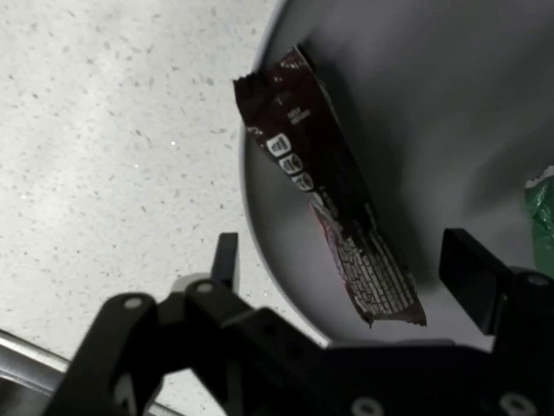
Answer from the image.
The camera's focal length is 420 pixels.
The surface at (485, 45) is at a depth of 0.163 metres.
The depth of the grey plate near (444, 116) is 0.176 metres.
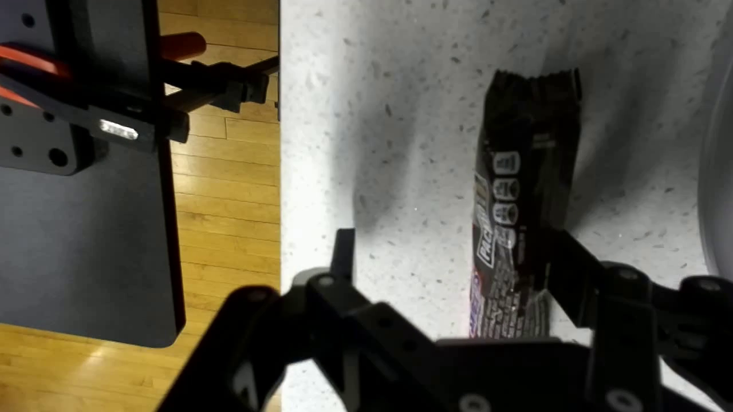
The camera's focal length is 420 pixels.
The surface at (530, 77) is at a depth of 0.140 metres.
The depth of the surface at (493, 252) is 0.148 metres.
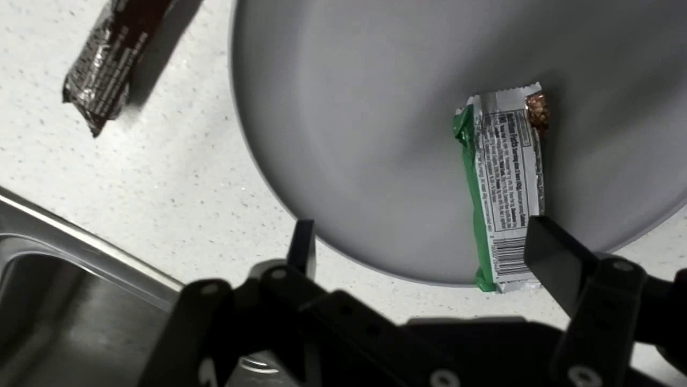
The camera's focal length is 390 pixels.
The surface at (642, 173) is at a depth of 0.225 metres.
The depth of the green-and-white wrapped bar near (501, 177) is 0.211 metres.
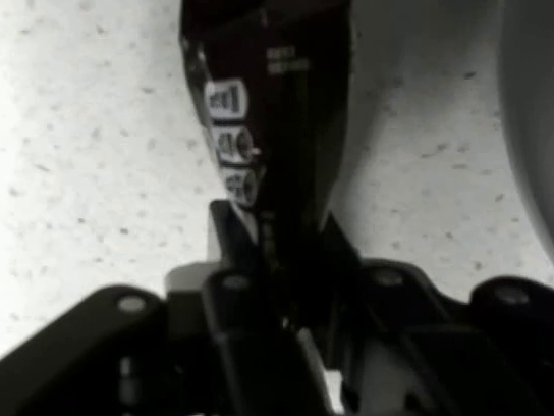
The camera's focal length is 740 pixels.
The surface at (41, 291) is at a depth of 0.203 metres.
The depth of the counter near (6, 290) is 0.202 metres.
